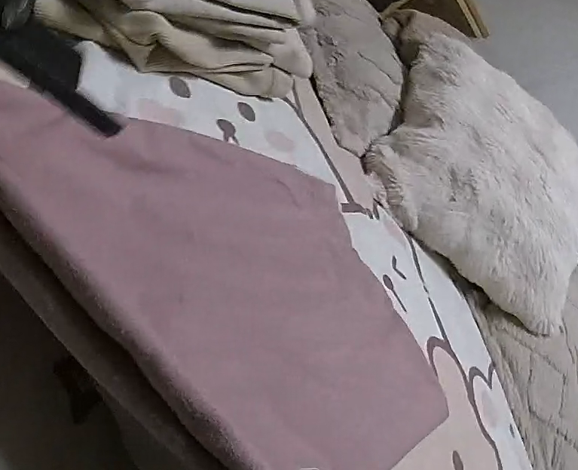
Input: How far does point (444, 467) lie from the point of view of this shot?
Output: 13 inches.
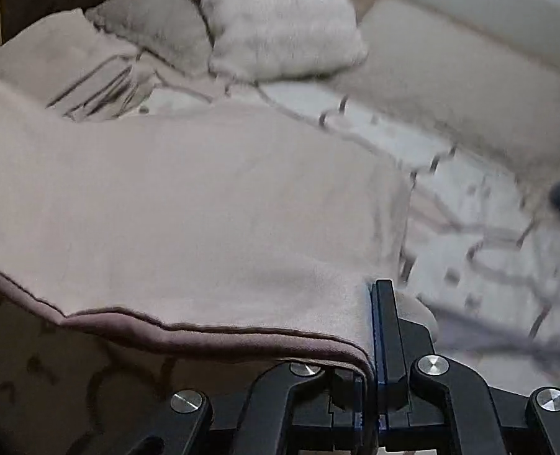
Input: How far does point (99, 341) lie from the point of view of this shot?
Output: 15 inches.
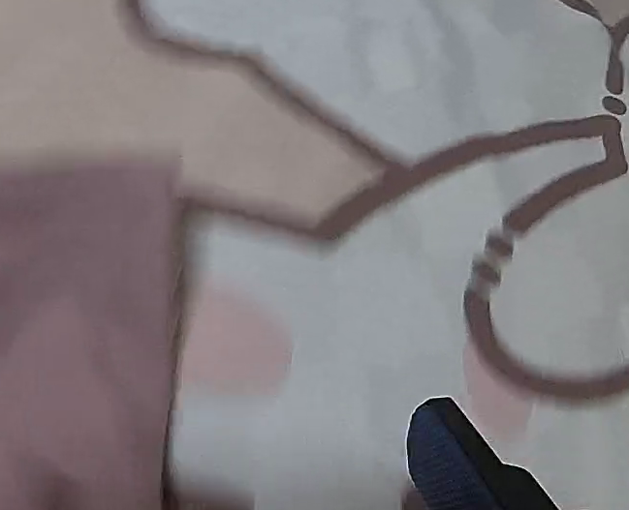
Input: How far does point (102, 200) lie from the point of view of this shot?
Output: 8 inches.
